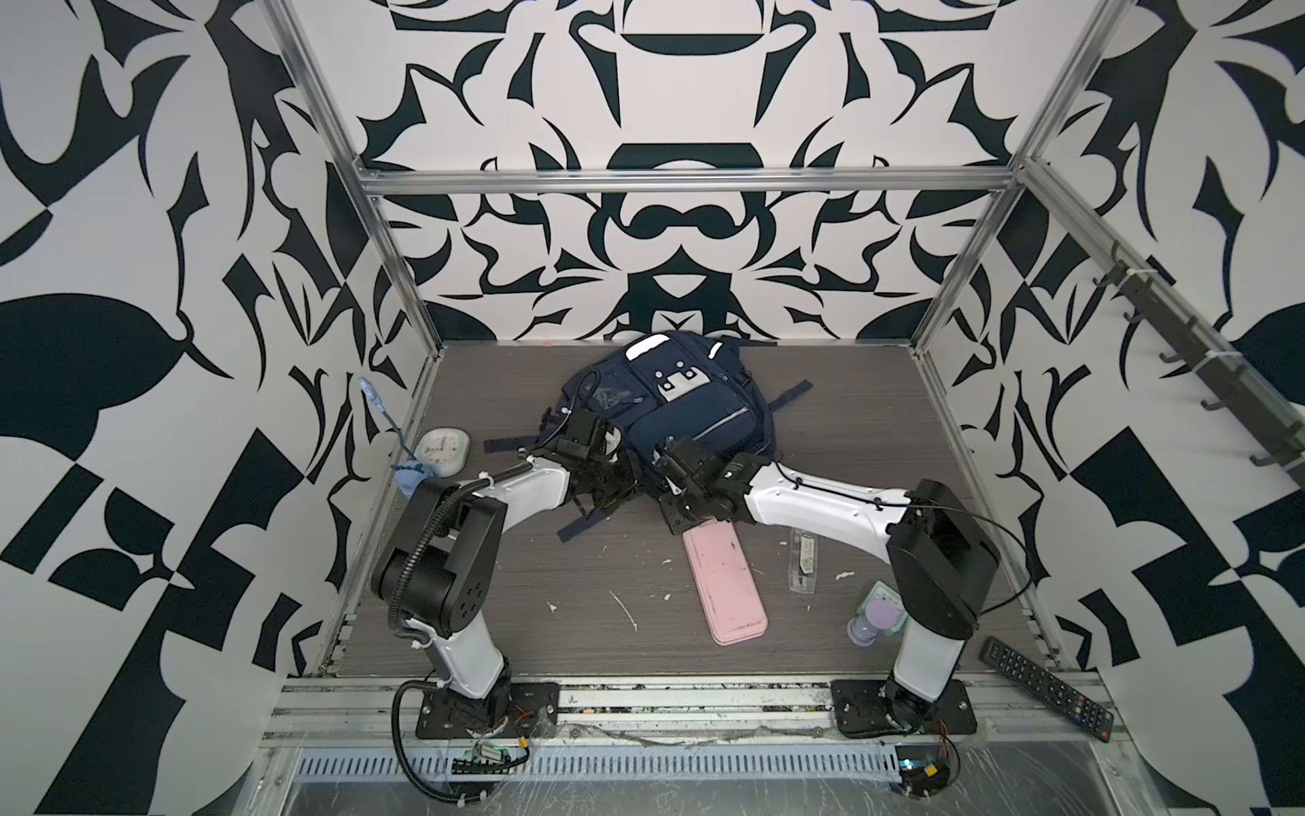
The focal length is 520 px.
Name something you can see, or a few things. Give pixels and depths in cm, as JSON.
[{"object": "small green circuit board", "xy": [924, 770], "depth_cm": 71.6}, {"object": "black remote control", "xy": [1026, 673], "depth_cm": 77.7}, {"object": "white slotted cable duct", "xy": [811, 759], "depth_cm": 72.3}, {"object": "white round alarm clock", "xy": [446, 450], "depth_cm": 101.1}, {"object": "clear plastic pen box", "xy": [803, 546], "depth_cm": 90.6}]
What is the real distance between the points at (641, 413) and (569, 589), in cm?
35.4
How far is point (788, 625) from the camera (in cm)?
83.9
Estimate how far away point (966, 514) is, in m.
0.506
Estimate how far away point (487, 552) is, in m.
0.504
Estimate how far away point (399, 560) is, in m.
0.482
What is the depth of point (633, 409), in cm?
105.3
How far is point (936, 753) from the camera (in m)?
0.729
